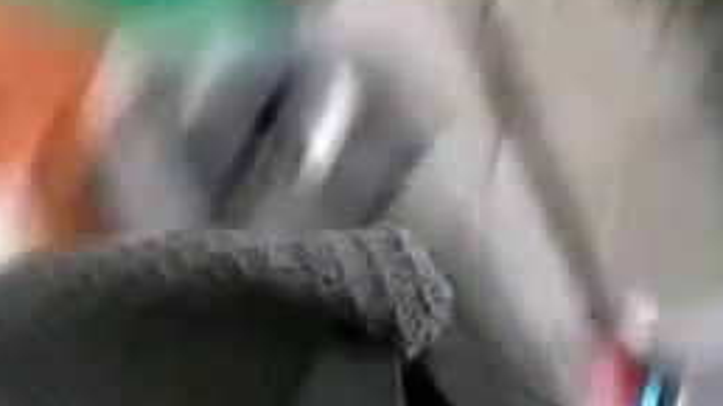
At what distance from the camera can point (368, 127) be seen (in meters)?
0.404

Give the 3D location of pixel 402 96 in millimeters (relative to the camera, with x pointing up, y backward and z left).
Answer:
(47, -402, -17)

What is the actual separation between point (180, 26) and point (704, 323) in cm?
153.0

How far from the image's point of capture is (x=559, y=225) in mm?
2059

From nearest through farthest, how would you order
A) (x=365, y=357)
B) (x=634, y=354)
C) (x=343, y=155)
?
(x=365, y=357) < (x=343, y=155) < (x=634, y=354)

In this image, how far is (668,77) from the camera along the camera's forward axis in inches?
103.24

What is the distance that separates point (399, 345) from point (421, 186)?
311 mm

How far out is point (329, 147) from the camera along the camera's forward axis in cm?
39.5

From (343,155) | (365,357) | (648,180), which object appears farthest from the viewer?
(648,180)

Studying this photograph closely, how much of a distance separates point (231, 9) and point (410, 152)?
0.253m

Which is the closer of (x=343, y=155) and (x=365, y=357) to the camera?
(x=365, y=357)

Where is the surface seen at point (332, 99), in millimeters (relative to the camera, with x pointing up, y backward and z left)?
(47, -407, 14)

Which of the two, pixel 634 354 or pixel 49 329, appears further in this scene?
pixel 634 354

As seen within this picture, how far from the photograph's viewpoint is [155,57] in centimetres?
36.8

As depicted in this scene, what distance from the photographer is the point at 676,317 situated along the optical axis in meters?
2.172

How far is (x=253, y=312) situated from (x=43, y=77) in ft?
1.340

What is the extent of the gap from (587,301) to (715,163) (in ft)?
2.704

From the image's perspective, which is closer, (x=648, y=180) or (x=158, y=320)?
(x=158, y=320)

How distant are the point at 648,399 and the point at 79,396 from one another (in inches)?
53.89

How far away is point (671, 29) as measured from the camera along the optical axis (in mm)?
2749

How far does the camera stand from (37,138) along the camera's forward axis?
16.65 inches

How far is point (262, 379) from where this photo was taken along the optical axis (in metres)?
0.104

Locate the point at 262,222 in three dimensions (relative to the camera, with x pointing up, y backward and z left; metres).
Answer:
(-0.008, -0.368, 0.041)
